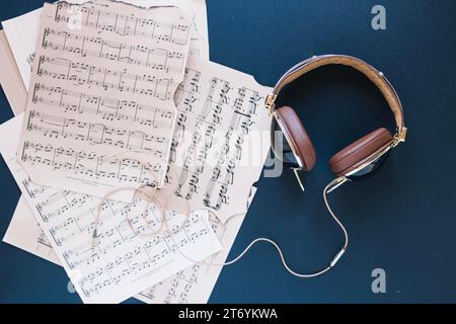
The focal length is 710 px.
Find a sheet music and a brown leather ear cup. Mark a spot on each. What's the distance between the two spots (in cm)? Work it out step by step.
Sheet music: pixel (219, 138), depth ≈ 101.8 cm
Brown leather ear cup: pixel (297, 136), depth ≈ 92.8 cm
Difference across the image ≈ 10.4 cm
Depth difference = 101.8 − 92.8 = 9.0 cm
Total distance = √(difference across the image² + depth difference²) = √(10.4² + 9.0²) = 13.8 cm
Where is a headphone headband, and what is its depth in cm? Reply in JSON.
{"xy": [355, 65], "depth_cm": 97.1}
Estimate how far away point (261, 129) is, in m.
1.012
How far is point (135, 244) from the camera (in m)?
1.032
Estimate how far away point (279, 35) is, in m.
1.000
